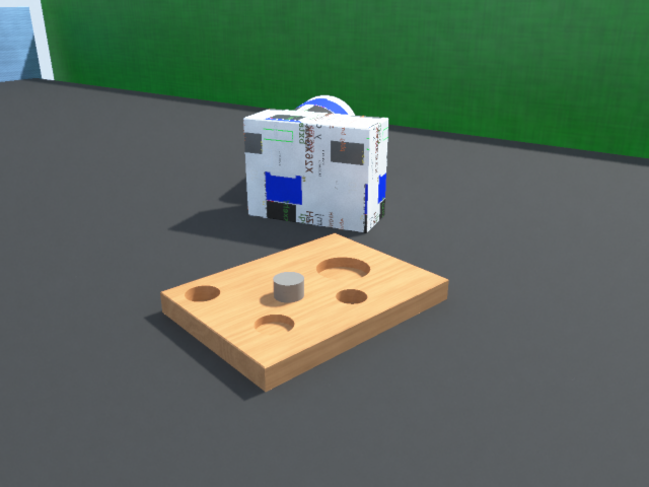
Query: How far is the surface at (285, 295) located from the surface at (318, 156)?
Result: 0.145 metres
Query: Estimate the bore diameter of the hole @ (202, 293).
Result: 0.019 metres
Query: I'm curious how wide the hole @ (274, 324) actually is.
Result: 0.019 metres
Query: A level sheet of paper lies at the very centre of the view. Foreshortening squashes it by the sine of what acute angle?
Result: 23 degrees
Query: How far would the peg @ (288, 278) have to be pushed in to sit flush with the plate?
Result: 0.010 metres
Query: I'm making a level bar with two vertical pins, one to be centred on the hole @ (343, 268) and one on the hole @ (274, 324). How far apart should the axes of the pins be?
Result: 0.072 metres
